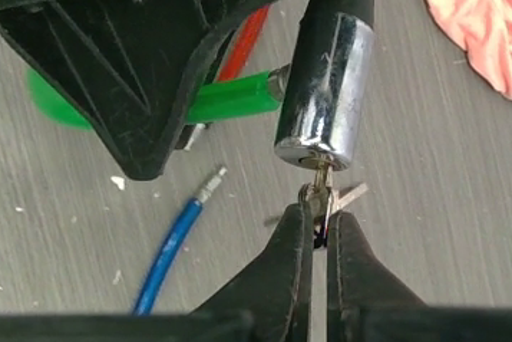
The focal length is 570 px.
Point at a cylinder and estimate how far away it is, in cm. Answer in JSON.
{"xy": [326, 88], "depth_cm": 14.8}
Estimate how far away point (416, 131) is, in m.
0.516
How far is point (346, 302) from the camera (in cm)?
8.4
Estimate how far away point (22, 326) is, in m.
0.034
